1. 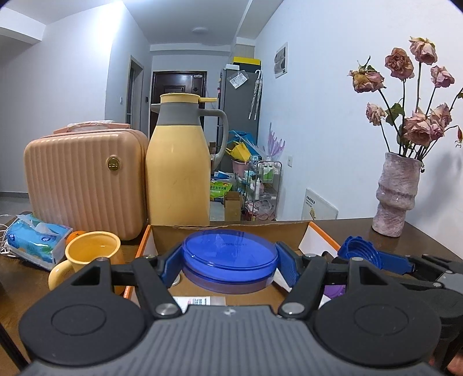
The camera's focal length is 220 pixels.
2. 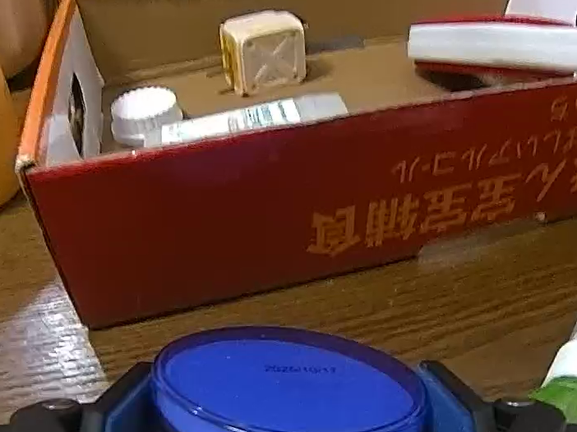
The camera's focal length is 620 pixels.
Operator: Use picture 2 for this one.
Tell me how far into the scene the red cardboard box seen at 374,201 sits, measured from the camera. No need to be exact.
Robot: It's about 8 inches away.
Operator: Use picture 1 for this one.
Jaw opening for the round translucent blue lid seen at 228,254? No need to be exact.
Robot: Something like 2 inches.
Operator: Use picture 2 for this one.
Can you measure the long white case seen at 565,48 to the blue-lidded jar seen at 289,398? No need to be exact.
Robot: Best guess: 7 inches.
